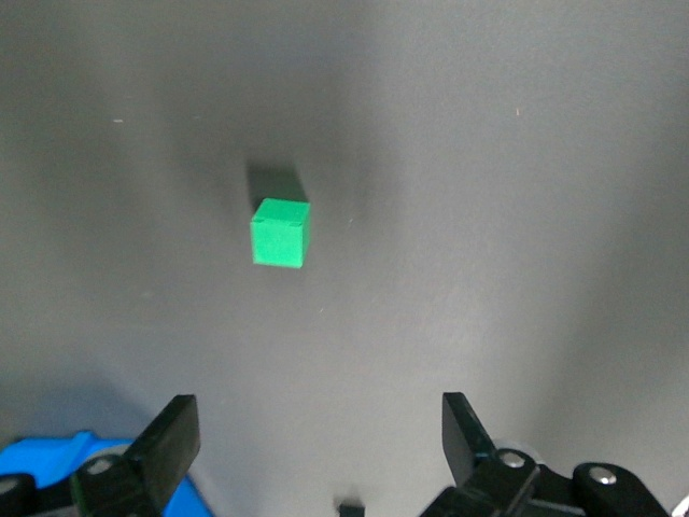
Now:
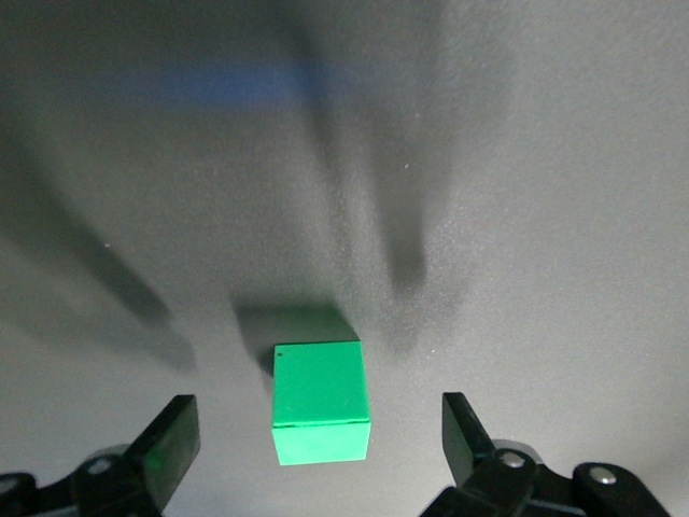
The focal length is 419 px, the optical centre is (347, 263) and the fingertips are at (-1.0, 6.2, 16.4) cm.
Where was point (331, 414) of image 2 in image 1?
[282, 219]
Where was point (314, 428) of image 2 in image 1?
[273, 224]
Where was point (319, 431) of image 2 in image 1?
[275, 227]
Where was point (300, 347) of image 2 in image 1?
[278, 201]
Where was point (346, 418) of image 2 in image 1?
[289, 221]
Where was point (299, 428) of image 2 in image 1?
[265, 222]
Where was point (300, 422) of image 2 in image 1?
[266, 218]
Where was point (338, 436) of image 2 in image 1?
[285, 235]
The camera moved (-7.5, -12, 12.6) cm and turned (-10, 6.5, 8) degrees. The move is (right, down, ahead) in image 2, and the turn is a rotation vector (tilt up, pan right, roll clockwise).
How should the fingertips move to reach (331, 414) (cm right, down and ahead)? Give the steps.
Same point in image 1: (282, 219)
Lens distortion: small
With the camera's turn undone = (282, 219) rotated by (10, -6.5, -8) degrees = (218, 155)
Disparity in y = 155 − 414 = -259 px
Pixels from centre = 155 − 263 = -108 px
Depth = (focal length × move down − pixels from centre × move ahead) / disparity = (419 × (-12) − (-108) × 12.6) / (-259) = (-5028 − (-1360.8)) / (-259) = -3667.2 / (-259) = 14.2 cm
Right of the camera = (x − centre x) × depth / focal length = (331 − 347) × 14.2 / 419 = -0.5 cm
Down from the camera = (y − centre y) × depth / focal length = (414 − 263) × 14.2 / 419 = 5.1 cm
From the fingertips = (right, down, depth) − fingertips = (-0.5, 5.1, 14.2) − (-1.0, 6.2, 16.4) = (0.5, -1.1, -2.2) cm
If I closed now, would that point be between the fingertips? maybe
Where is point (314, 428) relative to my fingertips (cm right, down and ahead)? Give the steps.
Same point in image 1: (273, 224)
Lens distortion: small
With the camera's turn undone = (273, 224) rotated by (10, -6.5, -8) degrees = (209, 161)
Disparity in y = 161 − 428 = -267 px
Pixels from centre = 161 − 263 = -102 px
Depth = (focal length × move down − pixels from centre × move ahead) / disparity = (419 × (-12) − (-102) × 12.6) / (-267) = (-5028 − (-1285.2)) / (-267) = -3742.8 / (-267) = 14.0 cm
Right of the camera = (x − centre x) × depth / focal length = (314 − 347) × 14.0 / 419 = -1.1 cm
Down from the camera = (y − centre y) × depth / focal length = (428 − 263) × 14.0 / 419 = 5.5 cm
From the fingertips = (right, down, depth) − fingertips = (-1.1, 5.5, 14.0) − (-1.0, 6.2, 16.4) = (-0.1, -0.7, -2.4) cm
If I closed now, would that point be between the fingertips? yes
